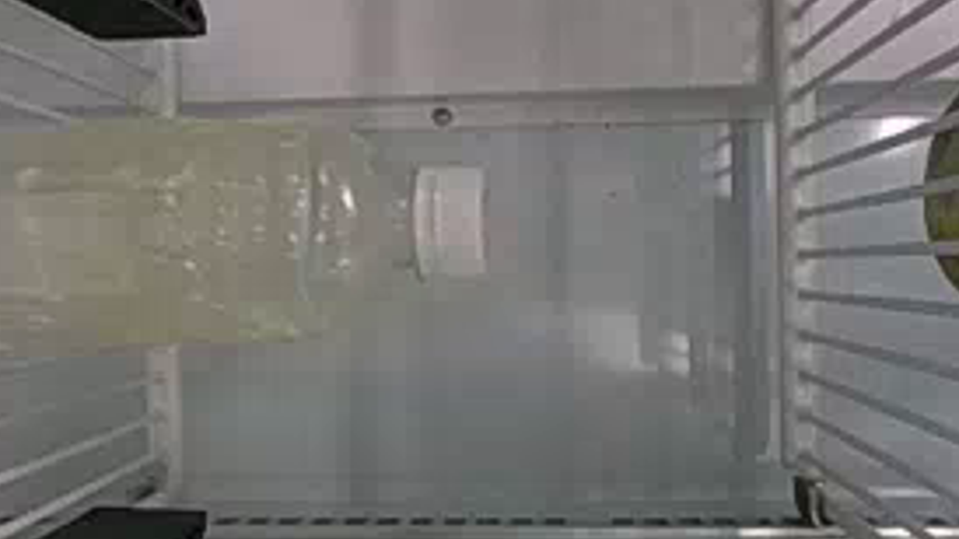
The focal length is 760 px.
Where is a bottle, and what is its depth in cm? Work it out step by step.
Position in the image: (145, 229)
Opposite edges: (186, 121), (196, 341)
Size in the image = sqrt((196 - 186)**2 + (341 - 121)**2) = 220 px
Real size ~ 5.9 cm
Distance = focal length * real size / size in the image = 760 * 5.9 / 220 = 20.4 cm
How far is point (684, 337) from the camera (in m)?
0.352
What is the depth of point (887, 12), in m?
0.327
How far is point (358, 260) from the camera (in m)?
0.198
